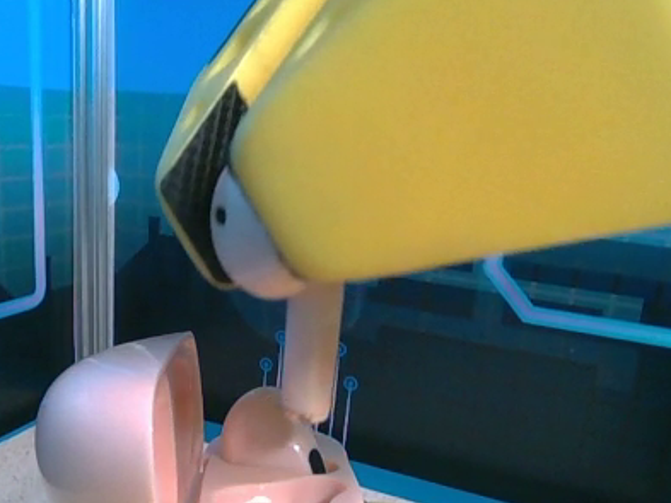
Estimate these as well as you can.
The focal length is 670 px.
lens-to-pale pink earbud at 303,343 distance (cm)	8.2
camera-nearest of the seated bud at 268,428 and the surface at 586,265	seated bud at 268,428
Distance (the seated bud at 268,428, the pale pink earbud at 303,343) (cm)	1.3
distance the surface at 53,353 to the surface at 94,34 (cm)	40.2
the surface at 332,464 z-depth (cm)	8.4
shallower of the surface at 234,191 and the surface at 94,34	surface at 234,191
